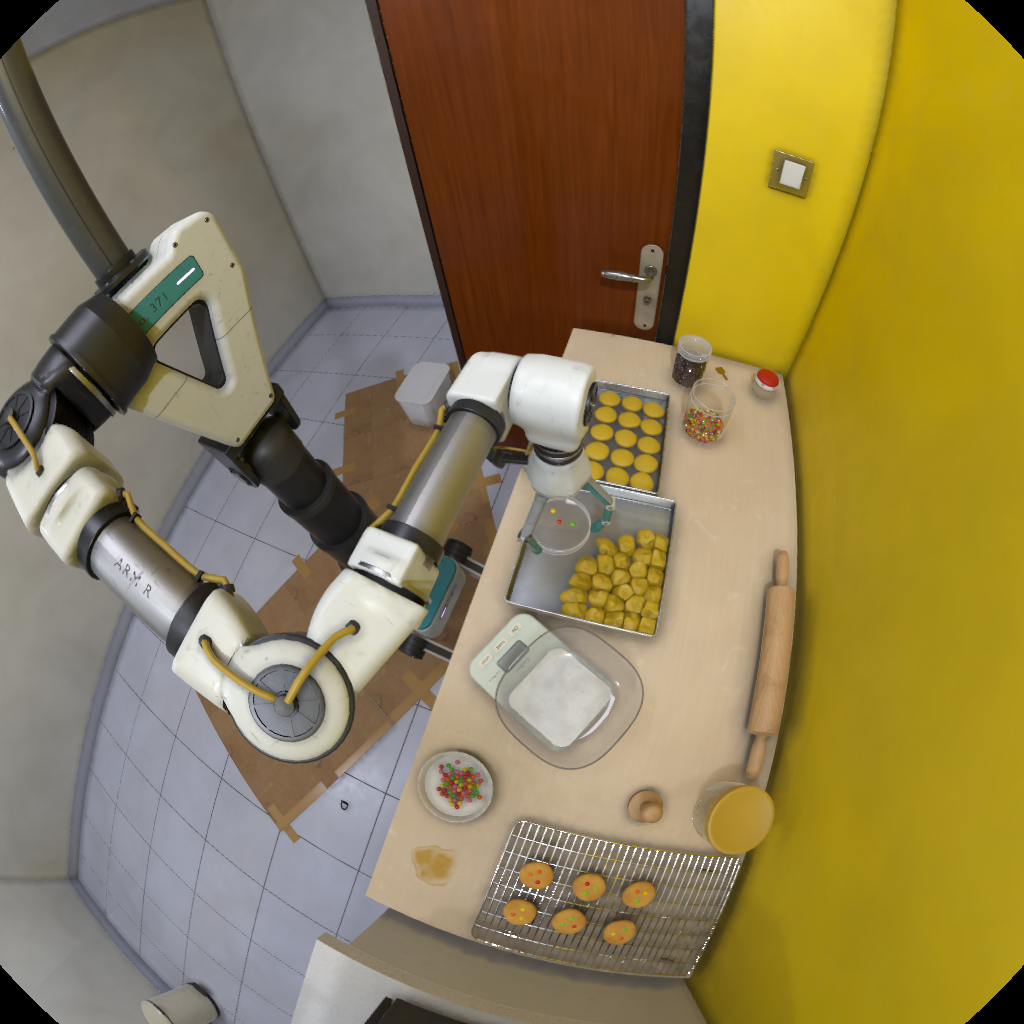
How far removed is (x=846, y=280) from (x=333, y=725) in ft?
3.542

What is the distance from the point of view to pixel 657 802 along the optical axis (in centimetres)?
51.4

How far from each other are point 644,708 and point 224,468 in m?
2.436

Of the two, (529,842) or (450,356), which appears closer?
(529,842)

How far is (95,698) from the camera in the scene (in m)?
1.292

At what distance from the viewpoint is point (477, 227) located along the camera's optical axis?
0.887 metres

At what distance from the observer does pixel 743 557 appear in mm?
706

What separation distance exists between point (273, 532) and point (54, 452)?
68.16 inches

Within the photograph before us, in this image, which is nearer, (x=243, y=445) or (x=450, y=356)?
(x=243, y=445)

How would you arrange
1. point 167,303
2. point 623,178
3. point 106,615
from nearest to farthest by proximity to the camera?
point 167,303 < point 623,178 < point 106,615

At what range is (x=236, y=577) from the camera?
1.654 meters

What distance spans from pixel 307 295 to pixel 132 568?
2953 mm

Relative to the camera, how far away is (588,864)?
486 mm

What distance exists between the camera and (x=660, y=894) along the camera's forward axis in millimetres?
438

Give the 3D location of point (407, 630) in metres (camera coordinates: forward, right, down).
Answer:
(0.298, -0.079, 0.090)

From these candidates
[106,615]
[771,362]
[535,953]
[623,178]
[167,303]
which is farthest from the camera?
[106,615]

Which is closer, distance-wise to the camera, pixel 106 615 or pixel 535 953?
pixel 535 953

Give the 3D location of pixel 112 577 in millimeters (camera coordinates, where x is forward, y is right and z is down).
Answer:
(217, -321, 53)

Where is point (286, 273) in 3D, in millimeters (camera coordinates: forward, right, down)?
(2160, -1517, -1604)

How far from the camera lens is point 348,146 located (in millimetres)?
1480

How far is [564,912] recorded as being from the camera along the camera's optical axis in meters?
0.427

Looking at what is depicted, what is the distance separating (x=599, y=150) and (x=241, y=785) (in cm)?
238.1

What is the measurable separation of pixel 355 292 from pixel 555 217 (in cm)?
224.8
